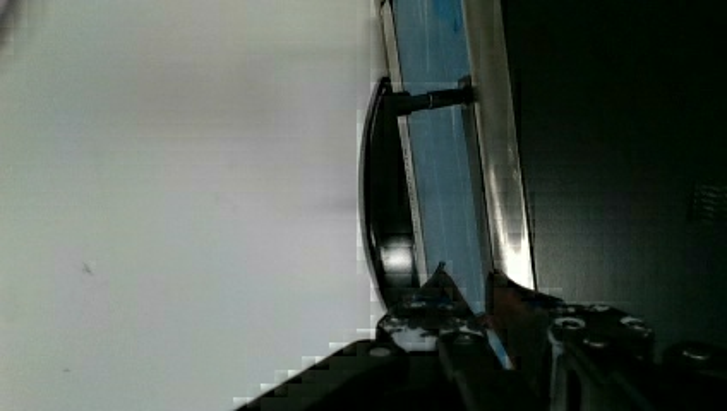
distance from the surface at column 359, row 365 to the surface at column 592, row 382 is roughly 4.4 centimeters
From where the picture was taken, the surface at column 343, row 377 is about 9.7 centimeters away.
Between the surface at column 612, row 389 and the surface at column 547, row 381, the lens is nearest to the surface at column 612, row 389.
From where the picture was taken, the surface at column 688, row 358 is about 10.7 centimeters away.
